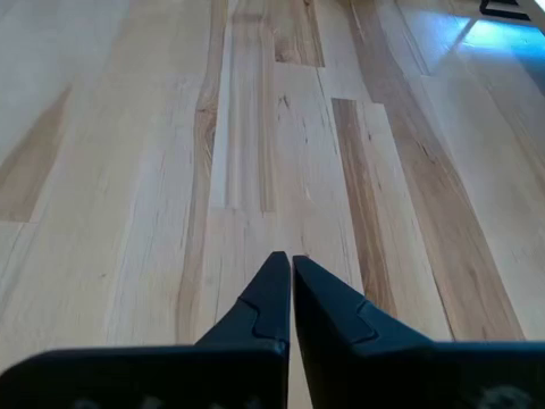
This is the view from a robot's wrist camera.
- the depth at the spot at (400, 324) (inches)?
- 2.6 inches.
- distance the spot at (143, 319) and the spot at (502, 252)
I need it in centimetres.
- 21.6 centimetres.
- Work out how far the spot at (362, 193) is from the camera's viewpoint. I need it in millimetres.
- 244 millimetres.
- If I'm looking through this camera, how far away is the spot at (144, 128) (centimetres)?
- 24.6 centimetres.
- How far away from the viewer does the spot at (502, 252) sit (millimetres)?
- 234 millimetres.
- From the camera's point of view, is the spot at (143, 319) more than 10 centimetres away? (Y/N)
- Y.
